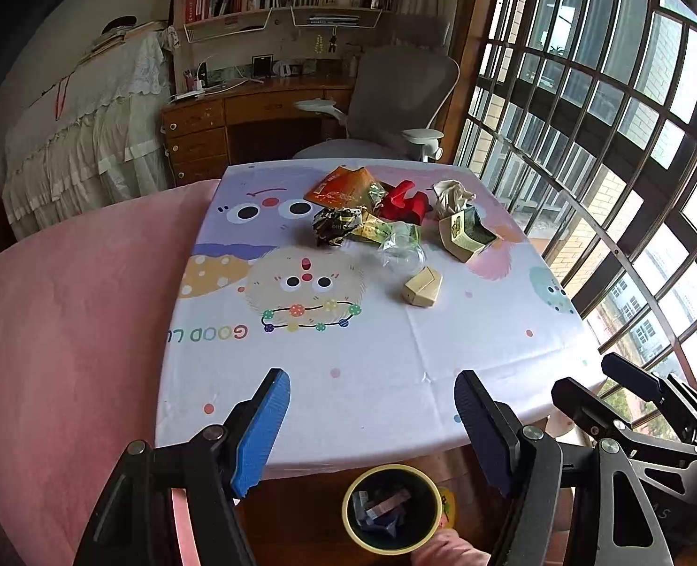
How far back from the lens is point 225,218? A rough figure will do. Write numbers in words. Answer: Fifty-three centimetres.
Tell me the distance from the viewpoint to point 355,273. A rough figure will do. Write numbers in words. Answer: Forty-five centimetres.
What depth would a depth sensor at the camera report for point 234,126? A rough figure will do. Write numbers in words. Answer: One hundred thirty-two centimetres.
Are the camera and point 281,326 separated by more than 15 centimetres? Answer yes or no. Answer: Yes.
how far behind point 446,354, depth-wise, is point 457,261? A rough figure will do. Write numbers in words. Answer: Twelve centimetres.
Between point 457,261 and point 225,218, what's the distance? A rough figure will do. Write numbers in words. Answer: Forty-five centimetres.
depth of point 332,87
A rough figure will do. Write numbers in words. Answer: One hundred twenty-two centimetres.
Judging from the image, how far is point 234,126 from point 281,326? A rough figure will do. Write numbers in words. Answer: One hundred forty-two centimetres.
